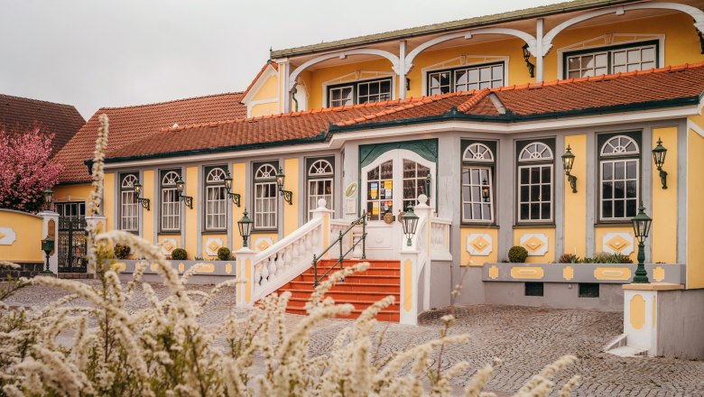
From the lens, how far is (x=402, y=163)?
1755cm

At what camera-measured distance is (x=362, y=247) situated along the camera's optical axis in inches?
692

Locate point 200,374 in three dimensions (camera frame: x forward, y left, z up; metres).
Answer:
(2.90, 0.57, -0.66)

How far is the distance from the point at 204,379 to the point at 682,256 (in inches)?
548

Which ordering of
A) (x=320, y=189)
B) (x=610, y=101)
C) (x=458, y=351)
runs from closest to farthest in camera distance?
(x=458, y=351) < (x=610, y=101) < (x=320, y=189)

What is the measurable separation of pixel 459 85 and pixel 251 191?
6.58m

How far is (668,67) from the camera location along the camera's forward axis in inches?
707

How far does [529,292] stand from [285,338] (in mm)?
14119

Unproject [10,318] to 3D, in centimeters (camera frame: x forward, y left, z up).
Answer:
(473, 208, -73)

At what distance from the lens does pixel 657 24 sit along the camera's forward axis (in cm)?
1944

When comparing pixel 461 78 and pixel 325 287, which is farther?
pixel 461 78

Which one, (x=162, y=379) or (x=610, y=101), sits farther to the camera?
(x=610, y=101)

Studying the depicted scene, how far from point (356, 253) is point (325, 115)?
6265 mm

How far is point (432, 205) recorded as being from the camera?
1698cm

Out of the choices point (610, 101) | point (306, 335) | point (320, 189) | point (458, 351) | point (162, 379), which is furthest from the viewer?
point (320, 189)

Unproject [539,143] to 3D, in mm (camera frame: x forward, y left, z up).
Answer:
(16922, -4087, 1211)

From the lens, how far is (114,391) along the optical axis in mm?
3520

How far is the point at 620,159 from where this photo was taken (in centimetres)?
1596

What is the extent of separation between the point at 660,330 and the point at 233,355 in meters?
10.7

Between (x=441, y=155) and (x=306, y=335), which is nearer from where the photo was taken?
(x=306, y=335)

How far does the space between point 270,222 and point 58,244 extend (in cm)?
716

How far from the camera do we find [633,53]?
64.6 ft

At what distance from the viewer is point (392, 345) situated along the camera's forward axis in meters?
11.4
